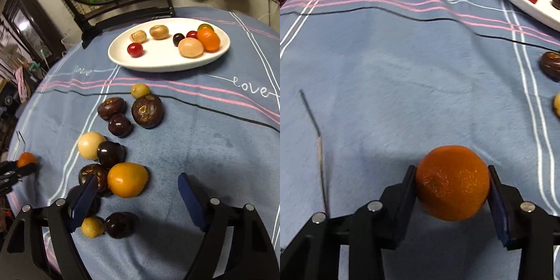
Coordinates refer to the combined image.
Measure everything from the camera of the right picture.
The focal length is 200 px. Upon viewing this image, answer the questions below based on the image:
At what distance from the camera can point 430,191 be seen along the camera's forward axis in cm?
9.7

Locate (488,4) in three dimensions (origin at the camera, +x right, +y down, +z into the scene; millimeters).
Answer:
(97, -204, 227)

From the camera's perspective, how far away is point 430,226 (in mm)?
134

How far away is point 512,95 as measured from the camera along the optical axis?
17.4 centimetres

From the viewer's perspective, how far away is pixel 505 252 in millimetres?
126

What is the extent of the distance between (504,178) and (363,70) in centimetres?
16.1

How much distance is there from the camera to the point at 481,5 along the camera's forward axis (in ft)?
0.738

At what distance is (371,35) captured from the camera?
0.618ft

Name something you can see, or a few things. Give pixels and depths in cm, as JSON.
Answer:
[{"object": "blue cloth", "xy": [387, 97], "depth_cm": 16.6}, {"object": "white plate", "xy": [545, 14], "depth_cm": 18.1}]

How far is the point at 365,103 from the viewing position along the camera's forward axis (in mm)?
164

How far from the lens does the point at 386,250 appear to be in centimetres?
12.8

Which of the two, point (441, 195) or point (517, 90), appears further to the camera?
point (517, 90)

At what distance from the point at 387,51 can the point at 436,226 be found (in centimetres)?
16.5

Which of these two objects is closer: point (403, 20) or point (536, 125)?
point (536, 125)

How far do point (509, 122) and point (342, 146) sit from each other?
14.8cm

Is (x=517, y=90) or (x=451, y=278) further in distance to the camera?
(x=517, y=90)

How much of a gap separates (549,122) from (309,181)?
0.232 metres

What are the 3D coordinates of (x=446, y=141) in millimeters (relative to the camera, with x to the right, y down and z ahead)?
(22, 1, 156)
